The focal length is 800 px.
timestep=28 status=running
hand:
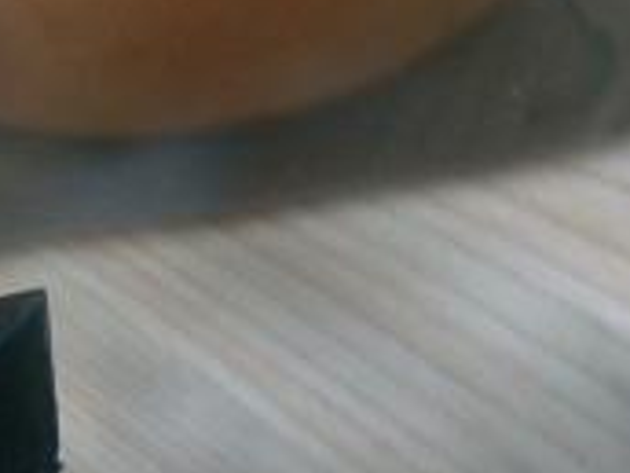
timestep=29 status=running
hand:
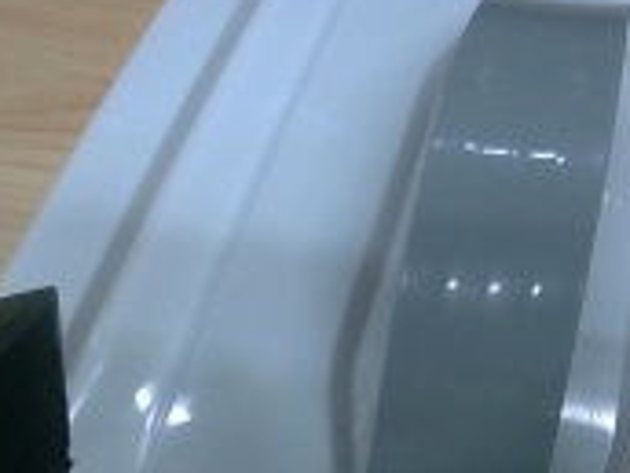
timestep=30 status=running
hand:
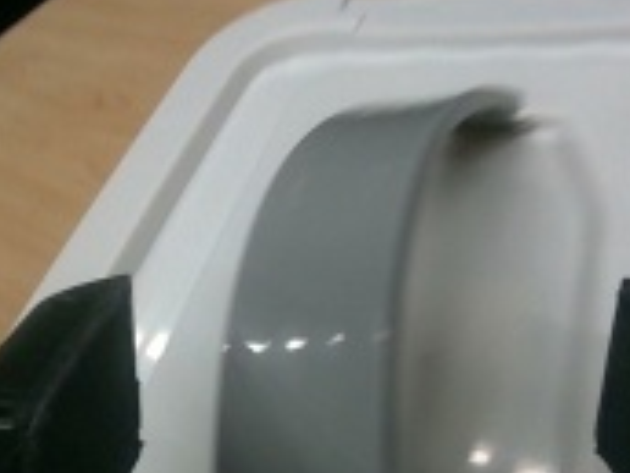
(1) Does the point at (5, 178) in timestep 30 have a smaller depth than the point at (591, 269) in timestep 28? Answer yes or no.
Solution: No.
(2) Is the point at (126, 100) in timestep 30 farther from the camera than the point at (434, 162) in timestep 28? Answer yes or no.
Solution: Yes.
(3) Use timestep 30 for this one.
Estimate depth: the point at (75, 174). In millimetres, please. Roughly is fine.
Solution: Around 430 mm.
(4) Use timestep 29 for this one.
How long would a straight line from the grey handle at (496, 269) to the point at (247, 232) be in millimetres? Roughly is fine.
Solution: Around 63 mm.
